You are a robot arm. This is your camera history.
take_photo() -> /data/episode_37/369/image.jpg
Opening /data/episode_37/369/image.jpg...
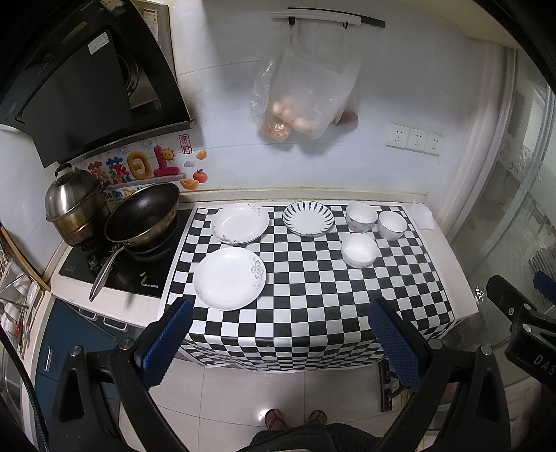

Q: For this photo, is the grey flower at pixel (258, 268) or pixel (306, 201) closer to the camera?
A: The grey flower at pixel (258, 268)
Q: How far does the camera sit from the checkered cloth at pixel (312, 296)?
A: 0.531 m
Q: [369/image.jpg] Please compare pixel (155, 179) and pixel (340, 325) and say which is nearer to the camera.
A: Pixel (340, 325)
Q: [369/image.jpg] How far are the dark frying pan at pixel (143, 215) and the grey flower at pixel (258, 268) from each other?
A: 0.491 m
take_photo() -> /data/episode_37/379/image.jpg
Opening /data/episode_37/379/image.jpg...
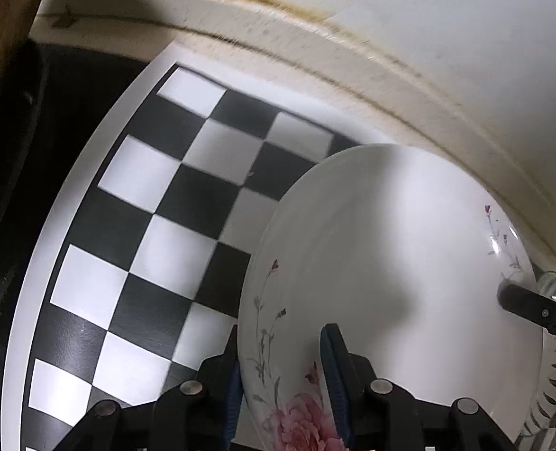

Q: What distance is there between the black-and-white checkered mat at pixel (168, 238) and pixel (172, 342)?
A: 0.061 m
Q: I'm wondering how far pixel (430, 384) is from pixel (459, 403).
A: 0.084 m
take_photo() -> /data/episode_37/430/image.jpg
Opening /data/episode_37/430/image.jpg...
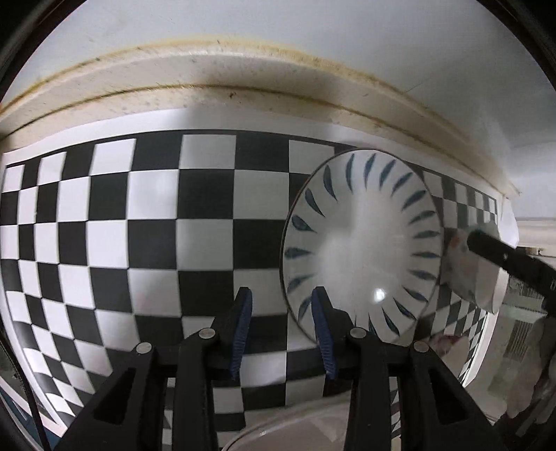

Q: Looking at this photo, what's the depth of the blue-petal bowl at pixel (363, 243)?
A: 0.184 m
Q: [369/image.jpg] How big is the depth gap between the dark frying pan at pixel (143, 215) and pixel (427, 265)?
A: 0.106 m
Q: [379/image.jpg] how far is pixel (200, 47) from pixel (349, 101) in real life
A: 0.132 m
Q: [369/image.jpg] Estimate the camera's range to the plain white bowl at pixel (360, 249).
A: 0.591 m
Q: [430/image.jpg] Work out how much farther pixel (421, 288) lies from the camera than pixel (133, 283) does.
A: 0.061 m
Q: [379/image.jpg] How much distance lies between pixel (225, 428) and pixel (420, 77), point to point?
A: 0.259 m
